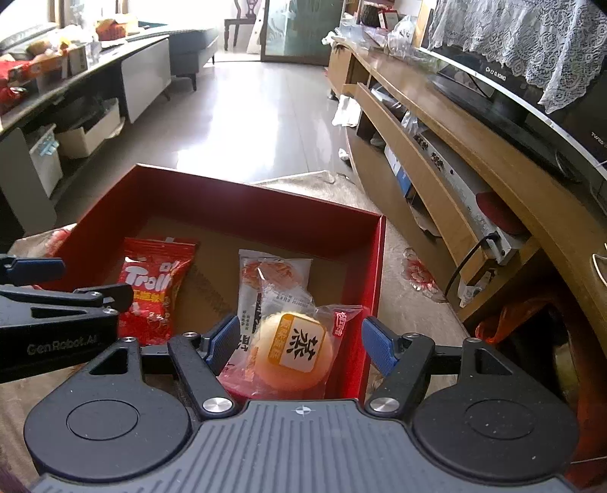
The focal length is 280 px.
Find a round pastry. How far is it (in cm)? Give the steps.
Position in the image: (281, 377)
Opposite edges: (256, 347), (332, 358)
Span in the image = √((332 − 256)² + (358 − 347)²) = 77 px
Actual span ≈ 5.2 cm
Depth = focal length × actual span ÷ span in the image = 280 × 5.2 ÷ 77 = 18.9 cm
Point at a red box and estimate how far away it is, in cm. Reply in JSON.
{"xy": [230, 216], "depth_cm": 29.6}
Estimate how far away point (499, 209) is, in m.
0.33
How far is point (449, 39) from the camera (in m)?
0.54
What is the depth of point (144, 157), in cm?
90.8
